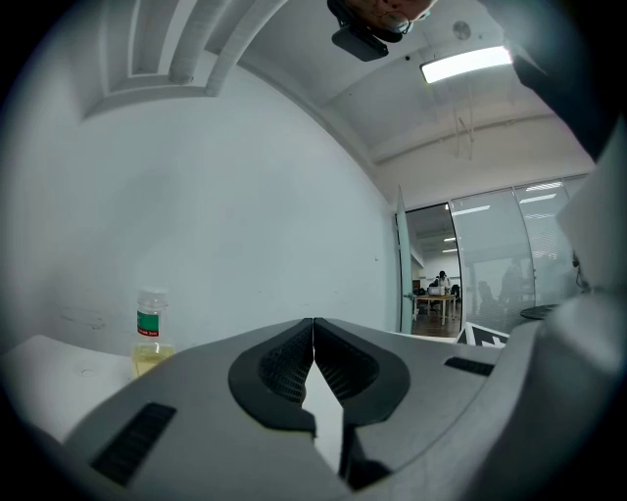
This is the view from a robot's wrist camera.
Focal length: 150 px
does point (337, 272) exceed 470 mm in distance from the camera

Yes

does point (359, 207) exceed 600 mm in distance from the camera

Yes

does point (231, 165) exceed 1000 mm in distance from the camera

No

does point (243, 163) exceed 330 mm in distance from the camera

Yes

